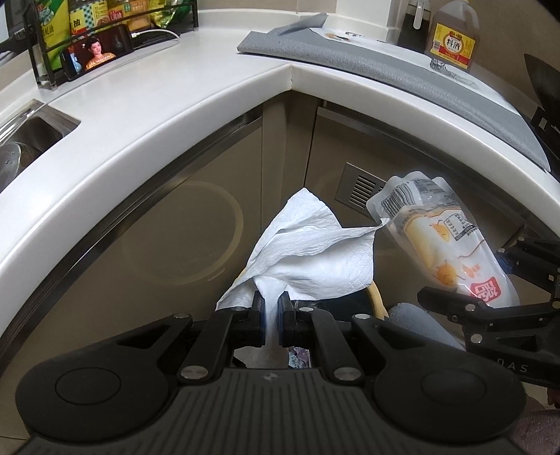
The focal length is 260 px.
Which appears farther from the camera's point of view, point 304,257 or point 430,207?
point 430,207

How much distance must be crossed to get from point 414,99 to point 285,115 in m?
0.186

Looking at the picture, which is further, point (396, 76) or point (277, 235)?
point (396, 76)

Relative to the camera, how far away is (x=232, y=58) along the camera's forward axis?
0.985 feet

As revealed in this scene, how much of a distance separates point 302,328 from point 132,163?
161 mm

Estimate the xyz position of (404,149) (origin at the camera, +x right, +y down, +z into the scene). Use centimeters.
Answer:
(17.4, -10.9, 30.5)

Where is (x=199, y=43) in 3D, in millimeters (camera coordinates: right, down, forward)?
(-137, -353, 385)

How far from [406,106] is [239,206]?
255 mm

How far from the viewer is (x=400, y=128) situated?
27.5cm

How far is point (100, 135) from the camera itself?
17.9 cm

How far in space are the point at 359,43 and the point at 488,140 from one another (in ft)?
1.109

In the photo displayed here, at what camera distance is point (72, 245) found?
0.145m

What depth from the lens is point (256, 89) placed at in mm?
253

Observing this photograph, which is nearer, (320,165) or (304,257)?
(304,257)

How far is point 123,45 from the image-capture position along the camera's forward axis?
1.228ft

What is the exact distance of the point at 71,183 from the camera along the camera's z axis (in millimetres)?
140

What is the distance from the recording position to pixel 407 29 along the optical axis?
1.598 feet

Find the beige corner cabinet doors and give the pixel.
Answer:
(168, 252)

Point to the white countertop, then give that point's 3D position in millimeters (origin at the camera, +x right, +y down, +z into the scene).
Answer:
(182, 91), at (-90, -140, 224)

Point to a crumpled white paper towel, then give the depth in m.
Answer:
(315,252), 0.134 m
